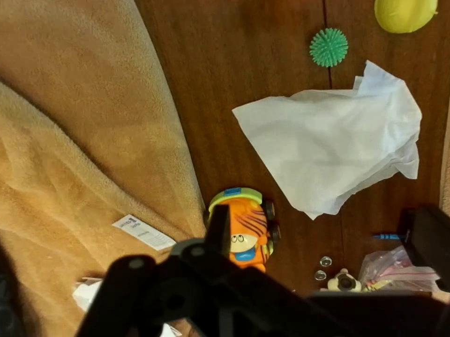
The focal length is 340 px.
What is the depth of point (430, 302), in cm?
9.5
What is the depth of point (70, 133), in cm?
41.6
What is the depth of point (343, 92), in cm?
39.3
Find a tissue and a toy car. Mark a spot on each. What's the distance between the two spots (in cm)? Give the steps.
Tissue: at (333, 137), depth ≈ 42.8 cm
Toy car: at (254, 230), depth ≈ 43.9 cm
Gap across the image ≈ 15.3 cm
Depth gap = 43.9 - 42.8 = 1.1 cm
Total distance = sqrt(gap across the image^2 + depth gap^2) = sqrt(15.3^2 + 1.1^2) = 15.3 cm
